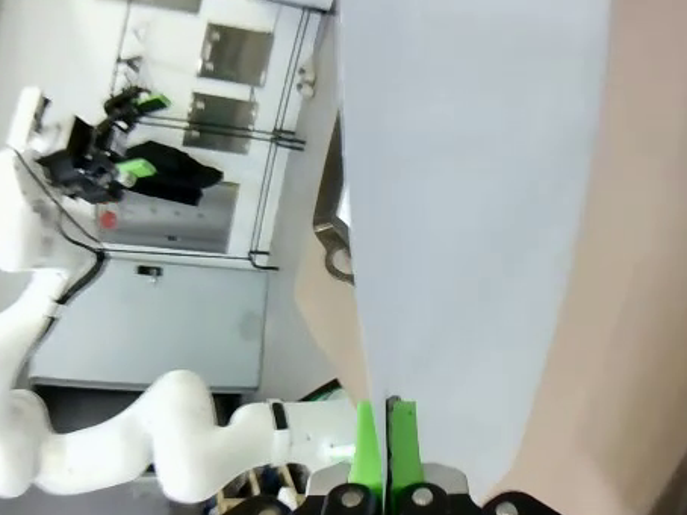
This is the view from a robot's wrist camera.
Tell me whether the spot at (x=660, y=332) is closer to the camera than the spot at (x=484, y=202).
no
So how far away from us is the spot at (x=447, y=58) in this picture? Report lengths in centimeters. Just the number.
12.2
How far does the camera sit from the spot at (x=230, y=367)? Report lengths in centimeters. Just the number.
504.2
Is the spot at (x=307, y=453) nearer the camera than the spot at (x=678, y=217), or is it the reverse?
spot at (x=678, y=217)
